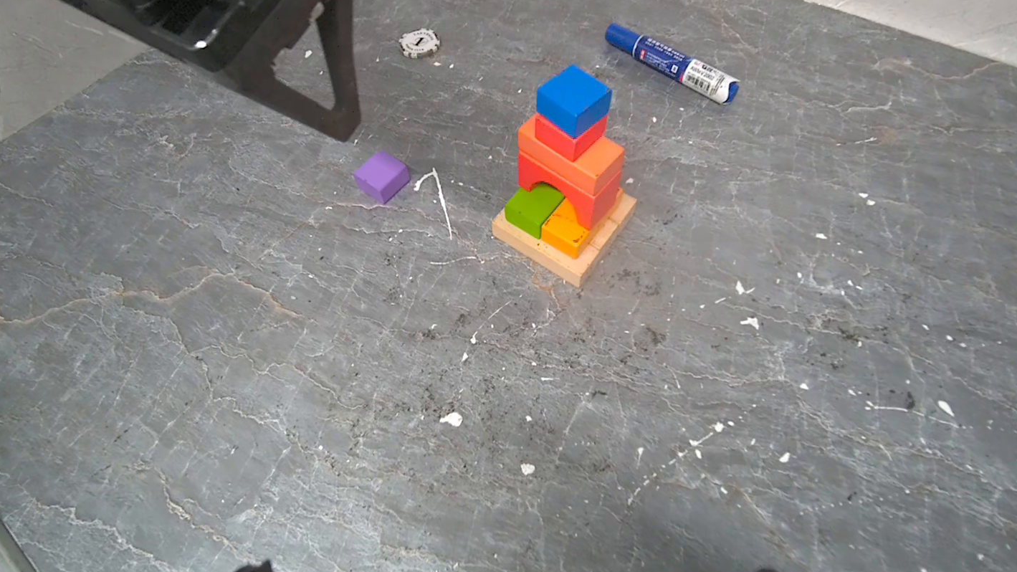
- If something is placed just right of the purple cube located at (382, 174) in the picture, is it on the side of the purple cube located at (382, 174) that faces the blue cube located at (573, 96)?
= yes
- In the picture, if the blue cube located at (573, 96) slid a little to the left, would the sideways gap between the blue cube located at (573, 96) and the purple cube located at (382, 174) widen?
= no
